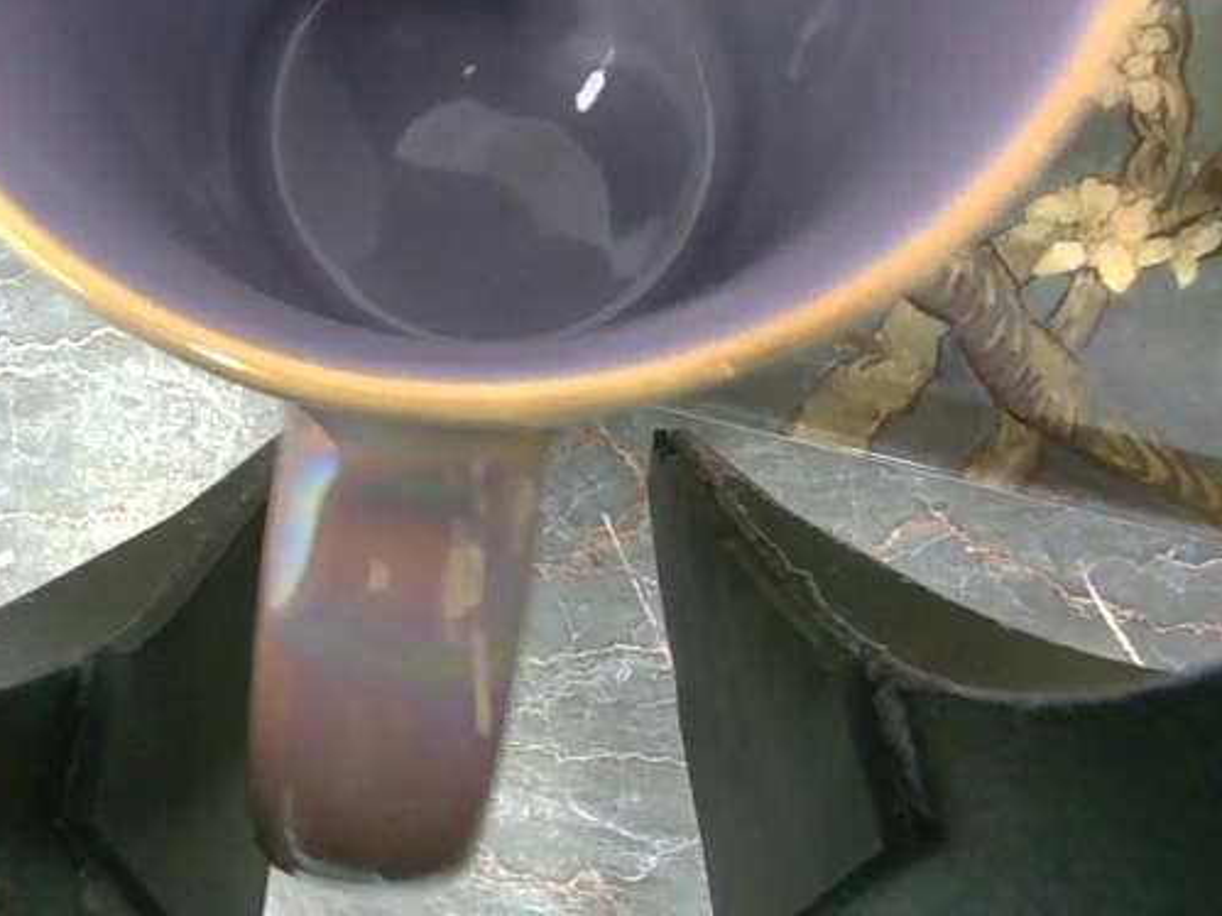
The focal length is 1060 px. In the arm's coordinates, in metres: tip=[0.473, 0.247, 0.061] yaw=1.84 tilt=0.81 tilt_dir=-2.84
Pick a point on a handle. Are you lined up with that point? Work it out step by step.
Handle: pixel (402, 500)
Where the gripper would land if lowered straight down: (483, 450)
Error right in the image ≈ -0.003 m
Error up in the image ≈ 0.011 m (as if seen from straight overhead; perspective puts the point's pixel below the landing spot)
Image right, in the arm's axes = (cos(yaw), sin(yaw)) = (cos(1.84), sin(1.84)) = (-0.266, 0.964)
Image up, in the arm's axes = (-sin(yaw), cos(yaw)) = (-0.964, -0.266)
Move = error right · image right + error up · image up = -0.003 · (-0.266, 0.964) + 0.011 · (-0.964, -0.266) = (-0.010, -0.006) m
New position = tip + move = (0.473, 0.247) + (-0.010, -0.006) = (0.463, 0.241) m
Length of the move = √((-0.010)² + (-0.006)²) = 0.012 m
Lined up (within 0.02 m)? 0.012 < 0.02, so yes
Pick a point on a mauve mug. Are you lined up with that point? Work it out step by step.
Mauve mug: pixel (481, 69)
Where the gripper would land if lowered straight down: (483, 450)
Error right in the image ≈ -0.002 m
Error up in the image ≈ 0.057 m
Image right, in the arm's axes = (cos(yaw), sin(yaw)) = (cos(1.84), sin(1.84)) = (-0.266, 0.964)
Image up, in the arm's axes = (-sin(yaw), cos(yaw)) = (-0.964, -0.266)
Move = error right · image right + error up · image up = -0.002 · (-0.266, 0.964) + 0.057 · (-0.964, -0.266) = (-0.054, -0.017) m
New position = tip + move = (0.473, 0.247) + (-0.054, -0.017) = (0.419, 0.230) m
Length of the move = √((-0.054)² + (-0.017)²) = 0.057 m
Lined up (within 0.02 m)? 0.057 ≥ 0.02, so no
